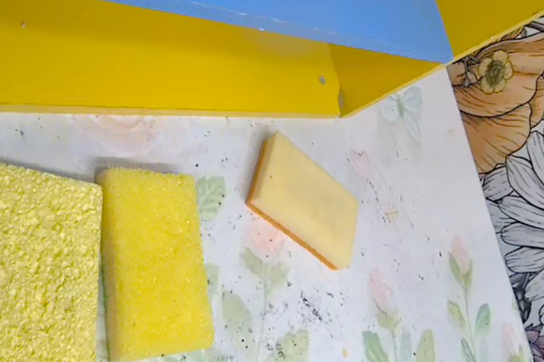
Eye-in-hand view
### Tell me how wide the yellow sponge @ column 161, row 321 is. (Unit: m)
Roughly 0.066 metres.

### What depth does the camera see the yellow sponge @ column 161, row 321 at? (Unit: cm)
Roughly 36.4 centimetres.

